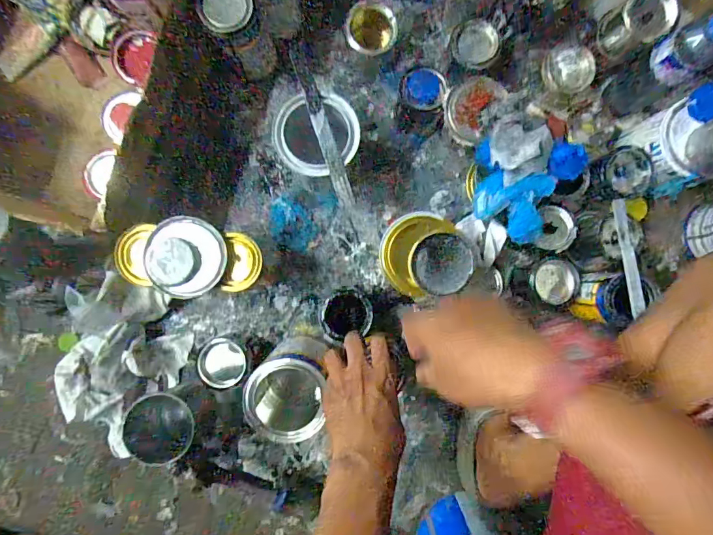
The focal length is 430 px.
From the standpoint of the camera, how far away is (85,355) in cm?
62.6

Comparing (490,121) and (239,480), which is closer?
(490,121)

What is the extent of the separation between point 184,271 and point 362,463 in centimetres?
30.4

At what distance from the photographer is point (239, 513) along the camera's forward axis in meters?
0.647

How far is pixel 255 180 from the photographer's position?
0.673 m

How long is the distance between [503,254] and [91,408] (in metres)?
0.610

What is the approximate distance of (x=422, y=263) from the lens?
536 millimetres

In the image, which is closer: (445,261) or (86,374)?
(445,261)

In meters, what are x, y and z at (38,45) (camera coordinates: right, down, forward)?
(-0.443, -0.312, 0.649)

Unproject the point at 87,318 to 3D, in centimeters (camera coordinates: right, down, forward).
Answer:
(-35.4, 6.7, 60.7)

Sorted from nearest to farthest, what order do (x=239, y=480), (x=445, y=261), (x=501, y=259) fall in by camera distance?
(x=445, y=261) → (x=501, y=259) → (x=239, y=480)

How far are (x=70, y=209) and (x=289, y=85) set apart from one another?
363 mm

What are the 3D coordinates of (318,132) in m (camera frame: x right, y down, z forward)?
(-0.045, -0.168, 0.545)

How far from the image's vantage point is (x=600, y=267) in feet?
1.939

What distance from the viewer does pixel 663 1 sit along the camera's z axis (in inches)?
20.76

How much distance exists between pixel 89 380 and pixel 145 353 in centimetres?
7.4

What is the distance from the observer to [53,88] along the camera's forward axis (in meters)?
0.663

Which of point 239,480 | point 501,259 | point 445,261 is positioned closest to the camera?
point 445,261

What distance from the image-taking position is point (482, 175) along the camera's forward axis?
0.572 meters

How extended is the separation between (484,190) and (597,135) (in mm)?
198

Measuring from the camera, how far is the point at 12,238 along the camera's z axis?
1.833 ft

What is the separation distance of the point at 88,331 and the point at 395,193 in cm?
46.8

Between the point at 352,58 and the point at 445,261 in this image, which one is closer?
the point at 445,261
